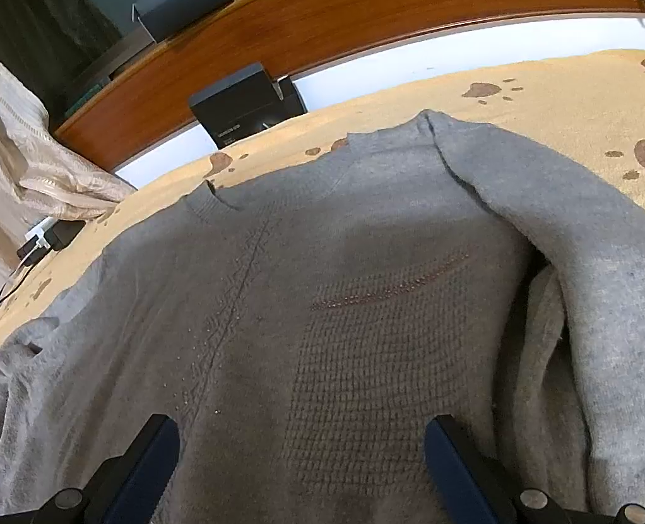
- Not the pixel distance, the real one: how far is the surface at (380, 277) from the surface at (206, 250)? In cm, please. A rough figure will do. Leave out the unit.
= 15
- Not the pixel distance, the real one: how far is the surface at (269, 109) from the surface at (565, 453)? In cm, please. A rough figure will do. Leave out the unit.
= 43
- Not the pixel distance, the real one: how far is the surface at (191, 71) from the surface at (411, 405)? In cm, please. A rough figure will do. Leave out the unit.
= 44
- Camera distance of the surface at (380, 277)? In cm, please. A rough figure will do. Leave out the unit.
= 18
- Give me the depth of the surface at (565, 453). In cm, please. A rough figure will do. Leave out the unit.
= 9
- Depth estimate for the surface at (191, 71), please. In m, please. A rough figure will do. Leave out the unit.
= 0.41
